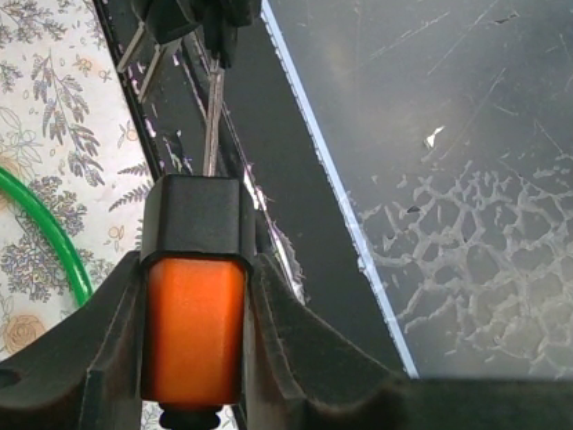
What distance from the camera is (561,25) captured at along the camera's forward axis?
57.5 centimetres

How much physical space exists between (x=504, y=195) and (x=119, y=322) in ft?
1.524

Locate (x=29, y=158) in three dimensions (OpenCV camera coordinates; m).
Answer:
(-0.181, -0.040, 0.397)

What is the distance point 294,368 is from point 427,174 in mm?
429

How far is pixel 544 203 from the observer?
1.718 ft

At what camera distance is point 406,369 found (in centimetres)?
45.2

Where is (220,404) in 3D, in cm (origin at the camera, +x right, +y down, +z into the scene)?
(-1.2, 3.3, 10.6)

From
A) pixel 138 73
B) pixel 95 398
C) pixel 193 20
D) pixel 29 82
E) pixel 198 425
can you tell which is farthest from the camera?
pixel 138 73

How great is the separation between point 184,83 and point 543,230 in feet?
1.036

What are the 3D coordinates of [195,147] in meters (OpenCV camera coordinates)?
(-0.069, -0.051, 0.437)

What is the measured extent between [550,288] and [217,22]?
17.75 inches

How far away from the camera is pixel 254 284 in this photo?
119 mm

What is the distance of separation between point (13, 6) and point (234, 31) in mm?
358

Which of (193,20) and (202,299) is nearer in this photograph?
(202,299)

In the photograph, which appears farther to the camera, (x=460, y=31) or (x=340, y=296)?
(x=460, y=31)

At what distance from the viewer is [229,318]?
4.28 inches

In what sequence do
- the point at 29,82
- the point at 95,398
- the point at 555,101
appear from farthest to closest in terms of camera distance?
the point at 555,101 > the point at 29,82 > the point at 95,398

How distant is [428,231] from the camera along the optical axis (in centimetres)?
48.2

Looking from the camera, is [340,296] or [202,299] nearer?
[202,299]

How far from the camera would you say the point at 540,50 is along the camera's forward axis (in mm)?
560

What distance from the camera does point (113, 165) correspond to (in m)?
0.415

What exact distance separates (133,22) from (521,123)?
337 millimetres

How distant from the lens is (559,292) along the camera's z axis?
0.510 metres
